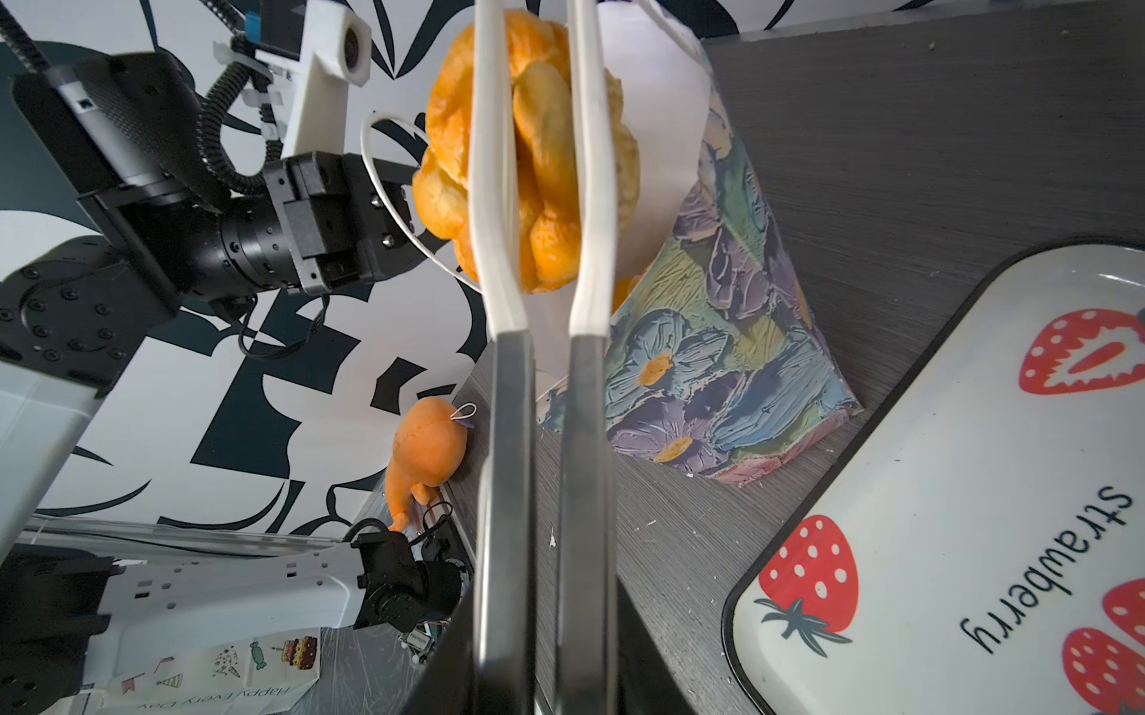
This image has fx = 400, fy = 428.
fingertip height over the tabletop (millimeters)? 295 mm.
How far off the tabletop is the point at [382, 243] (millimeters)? 304 mm.
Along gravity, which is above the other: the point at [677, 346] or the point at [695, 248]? The point at [695, 248].
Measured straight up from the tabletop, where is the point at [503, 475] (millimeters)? 329 mm.
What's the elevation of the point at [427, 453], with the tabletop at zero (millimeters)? 68 mm.
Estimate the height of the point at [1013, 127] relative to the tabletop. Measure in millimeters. 0 mm.
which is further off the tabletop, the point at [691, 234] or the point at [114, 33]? The point at [114, 33].
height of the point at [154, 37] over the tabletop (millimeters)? 474 mm.
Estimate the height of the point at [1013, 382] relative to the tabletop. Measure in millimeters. 0 mm.
